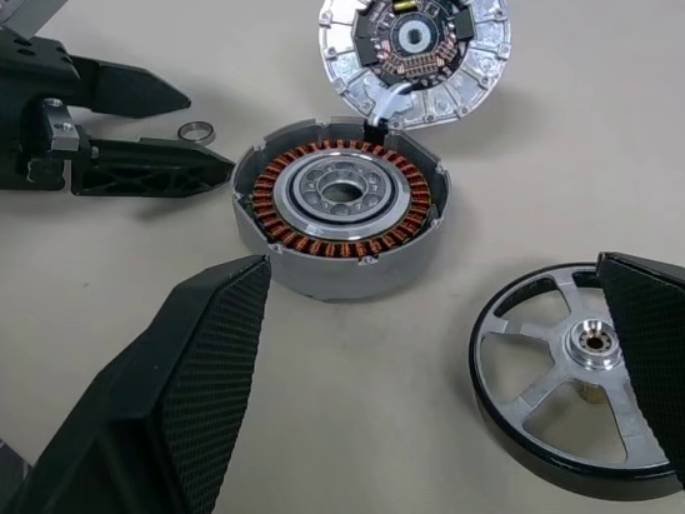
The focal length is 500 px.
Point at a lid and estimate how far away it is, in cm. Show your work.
Pixel: (414, 33)
Edge pixels: (321, 54), (507, 12)
Apparent span = sqrt((507 - 321)**2 + (54 - 12)**2) = 191 px
True span ~ 9.1 cm
Depth = focal length * true span / apparent span = 500 * 9.1 / 191 = 23.8 cm
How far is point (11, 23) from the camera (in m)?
0.17
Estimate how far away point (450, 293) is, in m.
0.21
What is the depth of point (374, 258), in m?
0.19
